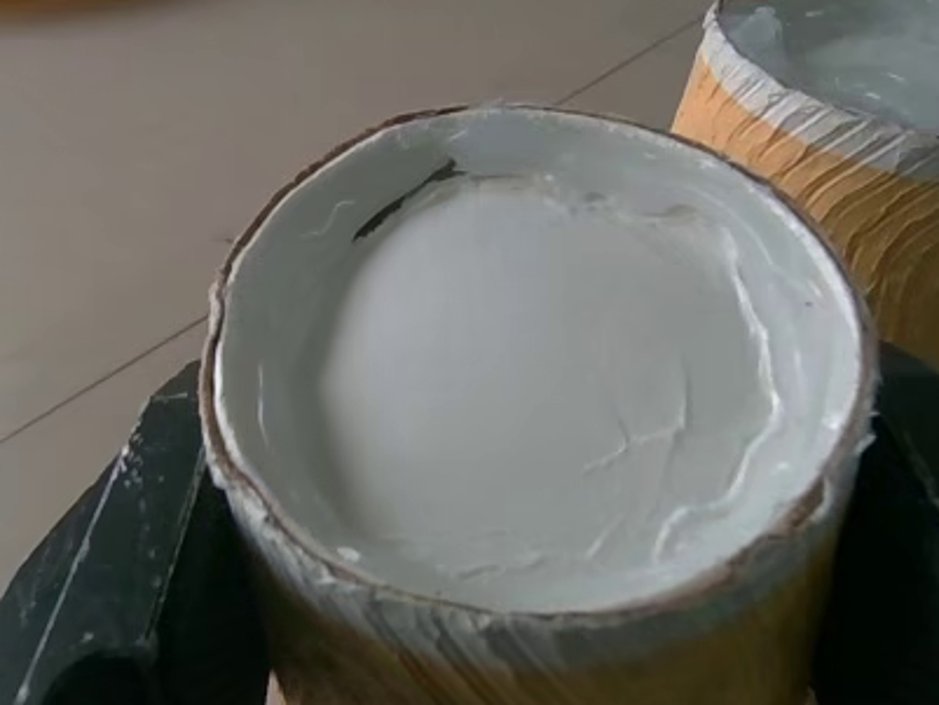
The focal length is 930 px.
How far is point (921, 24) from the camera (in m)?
0.132
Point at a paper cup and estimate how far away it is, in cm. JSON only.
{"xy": [537, 366], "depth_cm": 7.5}
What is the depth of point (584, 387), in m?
0.074
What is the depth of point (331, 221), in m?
0.084
